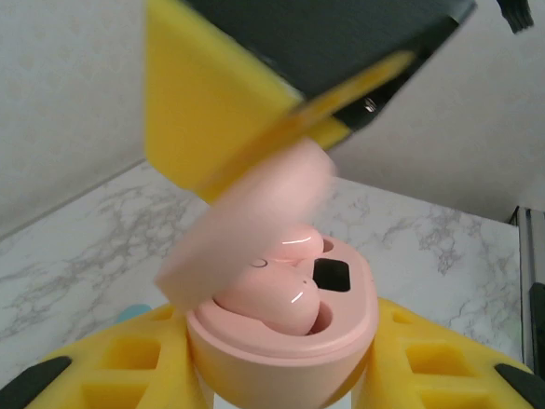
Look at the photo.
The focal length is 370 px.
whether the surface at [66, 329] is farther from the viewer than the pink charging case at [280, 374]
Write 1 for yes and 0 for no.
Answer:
1
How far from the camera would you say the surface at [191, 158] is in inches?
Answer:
3.1 in
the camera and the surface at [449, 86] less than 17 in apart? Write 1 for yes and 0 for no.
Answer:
0
